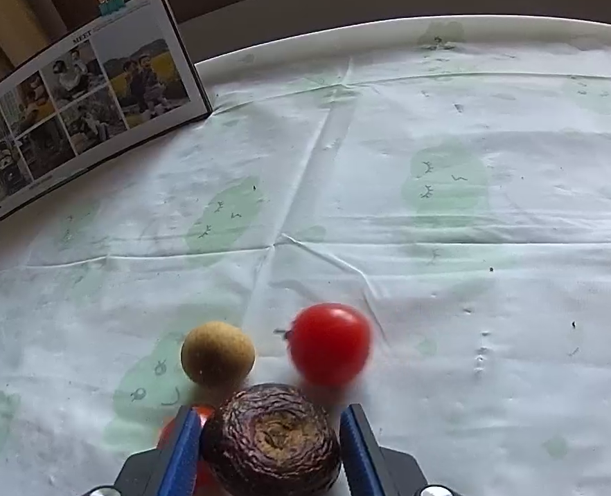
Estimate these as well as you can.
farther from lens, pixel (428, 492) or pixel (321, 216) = Pixel (321, 216).
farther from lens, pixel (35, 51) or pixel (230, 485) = Pixel (35, 51).
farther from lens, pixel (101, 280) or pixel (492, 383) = Pixel (101, 280).
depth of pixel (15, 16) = 63.6 cm.
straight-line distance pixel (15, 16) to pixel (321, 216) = 87.5 cm.
